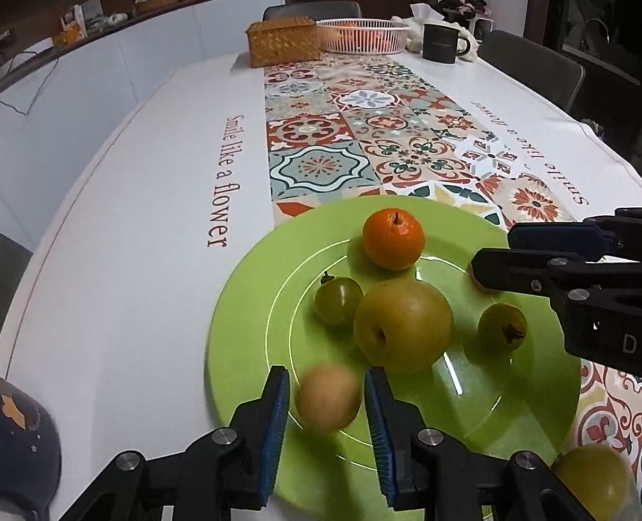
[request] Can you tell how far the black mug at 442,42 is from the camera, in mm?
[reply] 614 mm
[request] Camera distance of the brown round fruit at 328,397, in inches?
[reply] 5.1 in
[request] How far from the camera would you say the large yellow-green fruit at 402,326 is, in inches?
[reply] 5.4 in
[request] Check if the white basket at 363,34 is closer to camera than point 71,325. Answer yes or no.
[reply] no
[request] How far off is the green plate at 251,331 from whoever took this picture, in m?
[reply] 0.176 m
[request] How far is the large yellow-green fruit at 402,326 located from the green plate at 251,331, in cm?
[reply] 8.4 cm
